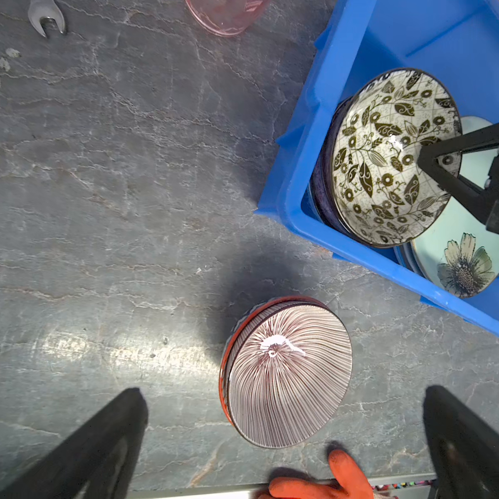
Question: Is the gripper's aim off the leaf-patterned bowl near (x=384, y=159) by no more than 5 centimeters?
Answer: No.

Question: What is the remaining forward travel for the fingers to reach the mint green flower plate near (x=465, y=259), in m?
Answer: 0.247 meters.

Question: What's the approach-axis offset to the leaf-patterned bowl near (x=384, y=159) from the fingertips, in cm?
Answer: 19.7 centimeters.

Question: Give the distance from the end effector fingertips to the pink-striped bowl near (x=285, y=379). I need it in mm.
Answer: 190 millimeters.

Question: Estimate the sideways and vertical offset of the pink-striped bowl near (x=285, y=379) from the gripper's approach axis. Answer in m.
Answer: Right: 0.009 meters / down: 0.141 meters.

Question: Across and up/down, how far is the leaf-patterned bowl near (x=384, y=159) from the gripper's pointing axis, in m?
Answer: Right: 0.099 meters / up: 0.039 meters.

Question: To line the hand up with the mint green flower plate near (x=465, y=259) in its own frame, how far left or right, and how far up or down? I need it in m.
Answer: Right: 0.242 meters / down: 0.086 meters.

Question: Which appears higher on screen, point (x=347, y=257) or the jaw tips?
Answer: Point (x=347, y=257).

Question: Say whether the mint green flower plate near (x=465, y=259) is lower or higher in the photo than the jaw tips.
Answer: Higher.

